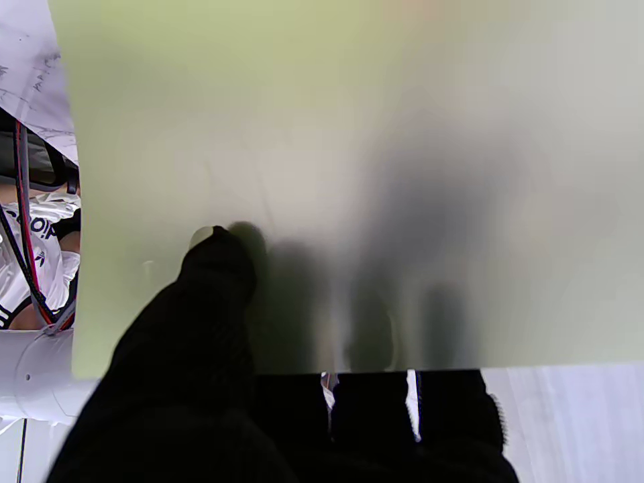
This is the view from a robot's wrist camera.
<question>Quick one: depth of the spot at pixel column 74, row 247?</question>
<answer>50.4 inches</answer>
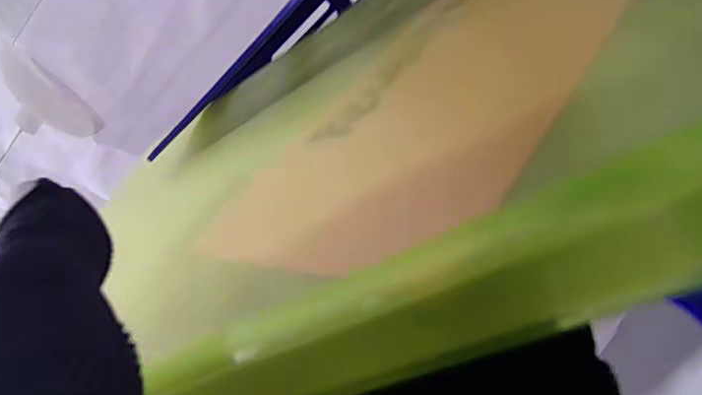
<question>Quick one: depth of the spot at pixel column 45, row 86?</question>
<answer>23.9 inches</answer>
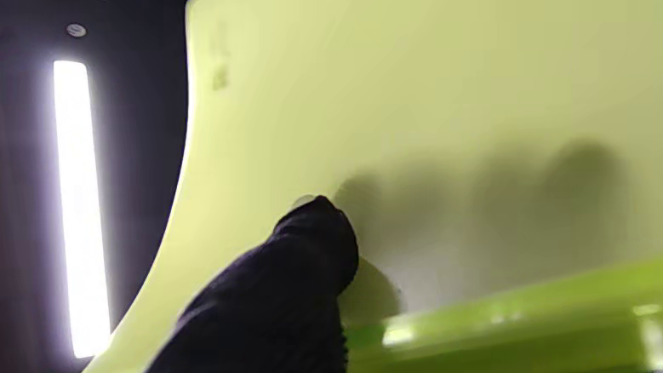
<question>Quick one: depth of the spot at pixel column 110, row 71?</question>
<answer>107.6 inches</answer>
